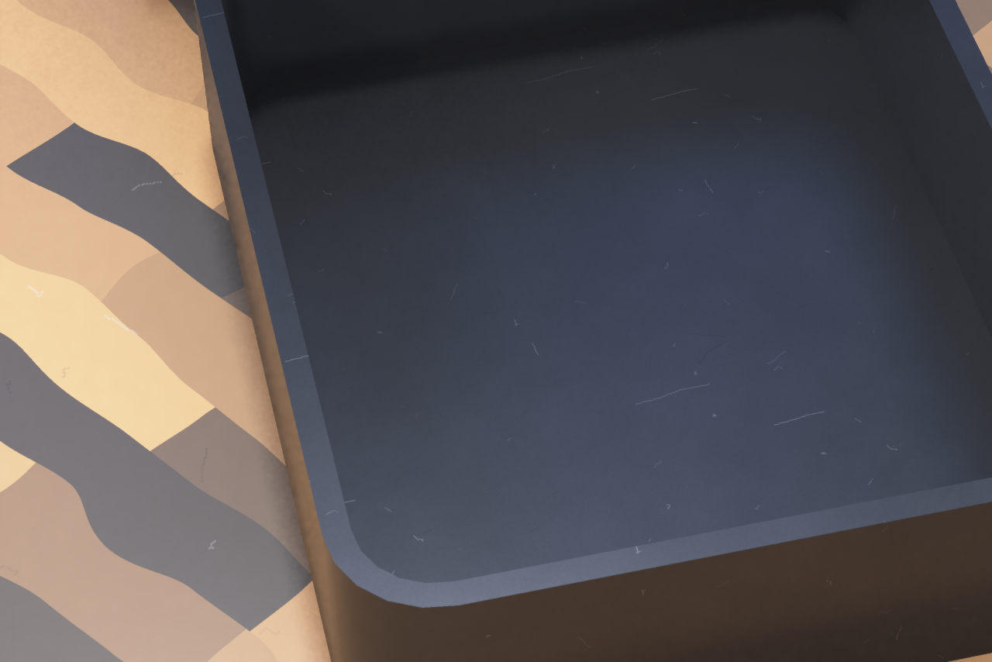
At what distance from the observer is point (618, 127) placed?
3.187 feet

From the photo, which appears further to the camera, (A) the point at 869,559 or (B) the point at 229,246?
(B) the point at 229,246

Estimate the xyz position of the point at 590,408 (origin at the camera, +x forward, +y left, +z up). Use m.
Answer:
(0.891, -0.029, -0.024)

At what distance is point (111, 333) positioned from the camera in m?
0.919

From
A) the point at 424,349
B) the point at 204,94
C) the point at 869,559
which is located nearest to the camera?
the point at 869,559

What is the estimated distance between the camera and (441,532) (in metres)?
0.861

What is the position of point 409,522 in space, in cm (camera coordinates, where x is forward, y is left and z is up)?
(86.4, 2.5, -5.6)

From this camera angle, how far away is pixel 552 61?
3.258ft

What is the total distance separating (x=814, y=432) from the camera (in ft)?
2.899

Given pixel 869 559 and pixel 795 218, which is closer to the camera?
pixel 869 559

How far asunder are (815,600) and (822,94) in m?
0.242

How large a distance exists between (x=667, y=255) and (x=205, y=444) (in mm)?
160

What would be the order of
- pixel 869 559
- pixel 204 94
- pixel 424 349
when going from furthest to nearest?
pixel 204 94, pixel 424 349, pixel 869 559

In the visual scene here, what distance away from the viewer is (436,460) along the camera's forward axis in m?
0.879

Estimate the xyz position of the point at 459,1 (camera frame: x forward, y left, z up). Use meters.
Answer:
(0.979, 0.012, 0.110)

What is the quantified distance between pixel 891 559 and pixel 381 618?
0.453 ft

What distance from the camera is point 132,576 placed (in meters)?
0.856

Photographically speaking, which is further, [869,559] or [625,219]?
[625,219]

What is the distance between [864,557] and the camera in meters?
0.784

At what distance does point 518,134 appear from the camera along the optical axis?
0.970 meters

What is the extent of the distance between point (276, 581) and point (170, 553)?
0.109 ft

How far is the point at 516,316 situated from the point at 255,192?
0.338 feet

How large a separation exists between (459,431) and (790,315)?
0.112 meters
